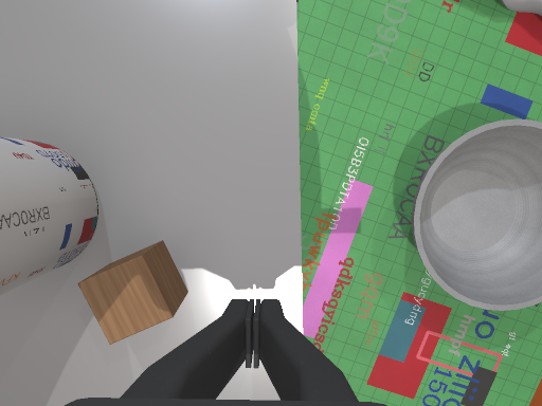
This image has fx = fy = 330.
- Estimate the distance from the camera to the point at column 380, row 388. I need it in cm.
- The depth is 20.6 centimetres.
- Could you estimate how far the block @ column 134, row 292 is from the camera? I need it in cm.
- Maybe 16.0 centimetres.
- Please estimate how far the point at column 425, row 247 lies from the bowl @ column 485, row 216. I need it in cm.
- Around 4.7 centimetres.
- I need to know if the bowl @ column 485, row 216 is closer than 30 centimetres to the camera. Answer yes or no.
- Yes
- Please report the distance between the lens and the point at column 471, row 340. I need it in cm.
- Roughly 20.4 centimetres from the viewpoint.
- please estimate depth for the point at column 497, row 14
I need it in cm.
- That's 18.4 centimetres.
